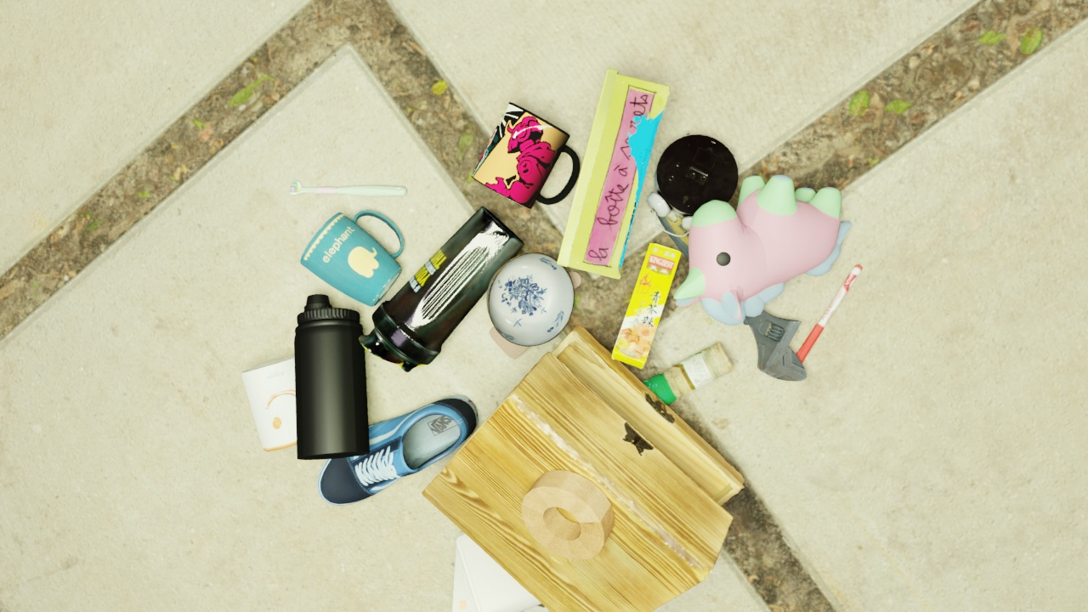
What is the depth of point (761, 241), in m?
0.82
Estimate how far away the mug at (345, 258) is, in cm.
97.4
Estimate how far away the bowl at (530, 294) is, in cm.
94.2
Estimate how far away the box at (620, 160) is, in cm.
89.6
